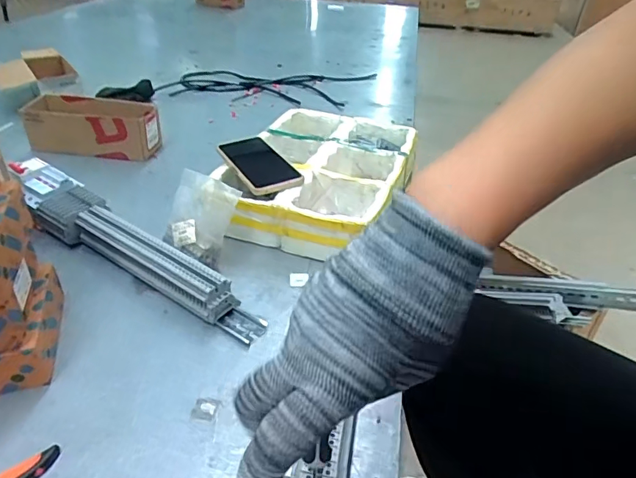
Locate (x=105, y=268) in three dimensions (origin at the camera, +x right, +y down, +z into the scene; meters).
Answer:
(-0.275, 0.038, 0.618)

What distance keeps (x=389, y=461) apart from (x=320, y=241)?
0.941 ft

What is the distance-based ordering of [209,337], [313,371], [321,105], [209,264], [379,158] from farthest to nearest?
[321,105]
[379,158]
[209,264]
[209,337]
[313,371]

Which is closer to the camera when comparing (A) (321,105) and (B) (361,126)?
(B) (361,126)

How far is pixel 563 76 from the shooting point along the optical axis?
0.25 metres

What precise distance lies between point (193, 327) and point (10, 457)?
200 millimetres

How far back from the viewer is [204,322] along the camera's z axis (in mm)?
544

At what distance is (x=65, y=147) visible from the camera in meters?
0.87

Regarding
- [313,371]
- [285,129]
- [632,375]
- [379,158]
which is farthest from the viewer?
[285,129]

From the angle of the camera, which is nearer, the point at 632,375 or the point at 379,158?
the point at 632,375

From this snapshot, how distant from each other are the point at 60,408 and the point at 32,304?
4.29 inches

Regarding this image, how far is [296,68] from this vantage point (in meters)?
1.50

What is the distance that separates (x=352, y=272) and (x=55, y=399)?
1.226ft

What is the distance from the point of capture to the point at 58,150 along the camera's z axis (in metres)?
0.87

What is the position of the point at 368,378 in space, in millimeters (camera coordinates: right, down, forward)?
(23, 64, 220)

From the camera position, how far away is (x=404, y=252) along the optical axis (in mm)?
234

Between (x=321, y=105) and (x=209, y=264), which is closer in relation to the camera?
(x=209, y=264)

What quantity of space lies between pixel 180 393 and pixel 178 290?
0.13 m

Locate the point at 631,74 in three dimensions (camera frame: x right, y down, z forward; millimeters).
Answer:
(173, -91, 264)

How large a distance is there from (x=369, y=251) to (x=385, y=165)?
1.781 ft

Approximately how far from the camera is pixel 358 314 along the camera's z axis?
227mm

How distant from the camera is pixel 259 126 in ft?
3.44

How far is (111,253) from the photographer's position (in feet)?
2.04
